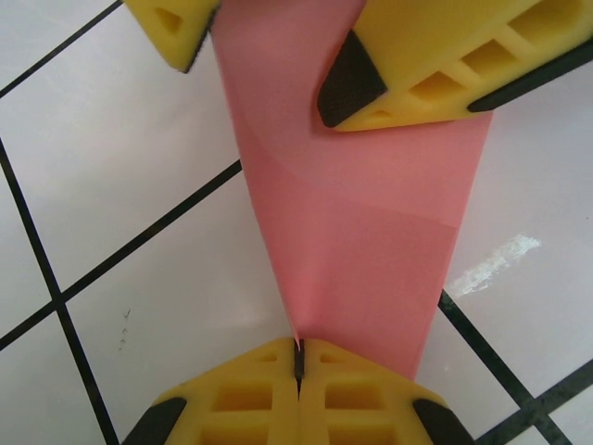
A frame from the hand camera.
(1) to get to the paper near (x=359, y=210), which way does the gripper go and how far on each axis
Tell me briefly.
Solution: Move 1.7 centimetres right, 2.9 centimetres up and 2.6 centimetres forward.
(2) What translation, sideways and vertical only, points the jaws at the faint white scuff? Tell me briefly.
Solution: 4.5 centimetres right and 1.8 centimetres up, then it's aligned.
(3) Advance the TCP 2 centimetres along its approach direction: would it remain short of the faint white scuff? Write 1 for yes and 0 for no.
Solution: 0
